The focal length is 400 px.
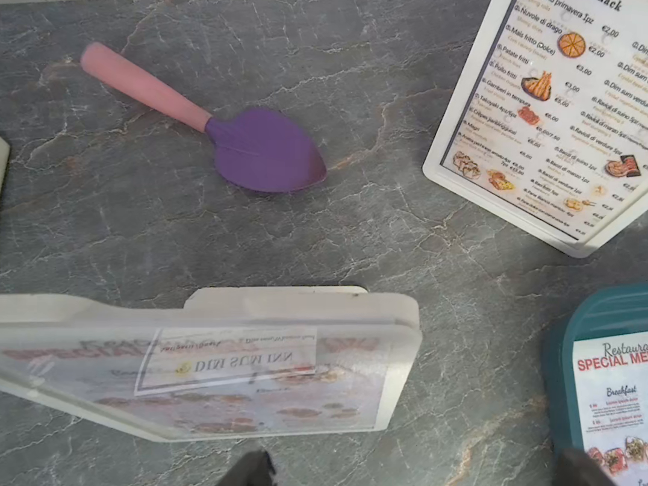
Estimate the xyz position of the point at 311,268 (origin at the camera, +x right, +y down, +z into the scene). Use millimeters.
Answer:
(-7, 21, 356)

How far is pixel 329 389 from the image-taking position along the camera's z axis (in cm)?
20.7

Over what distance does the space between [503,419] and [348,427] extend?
129 mm

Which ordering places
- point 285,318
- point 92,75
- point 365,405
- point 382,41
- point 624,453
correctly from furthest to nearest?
point 382,41, point 92,75, point 624,453, point 365,405, point 285,318

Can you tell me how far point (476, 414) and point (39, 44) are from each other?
1.614 feet

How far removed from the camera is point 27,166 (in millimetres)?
396

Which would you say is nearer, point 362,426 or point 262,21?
point 362,426

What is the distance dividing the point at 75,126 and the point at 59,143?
0.018 meters

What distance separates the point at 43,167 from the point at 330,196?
9.42 inches

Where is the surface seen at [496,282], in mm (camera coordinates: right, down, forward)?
(156, 33, 339)

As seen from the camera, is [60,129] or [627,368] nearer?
[627,368]

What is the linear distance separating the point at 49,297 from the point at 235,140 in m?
0.255

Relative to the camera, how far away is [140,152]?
393 millimetres

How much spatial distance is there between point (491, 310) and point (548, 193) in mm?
106

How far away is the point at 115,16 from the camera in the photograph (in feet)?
1.410

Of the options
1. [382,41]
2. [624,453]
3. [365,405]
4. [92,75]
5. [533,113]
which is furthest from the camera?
[382,41]

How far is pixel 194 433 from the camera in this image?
0.306 meters

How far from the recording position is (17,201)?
0.389 metres

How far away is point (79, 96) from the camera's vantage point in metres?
0.410

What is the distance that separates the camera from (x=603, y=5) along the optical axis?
0.627ft

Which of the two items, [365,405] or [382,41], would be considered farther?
[382,41]

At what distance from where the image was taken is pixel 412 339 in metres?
0.141

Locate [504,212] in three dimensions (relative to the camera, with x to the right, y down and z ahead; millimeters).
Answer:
(165, -25, 341)
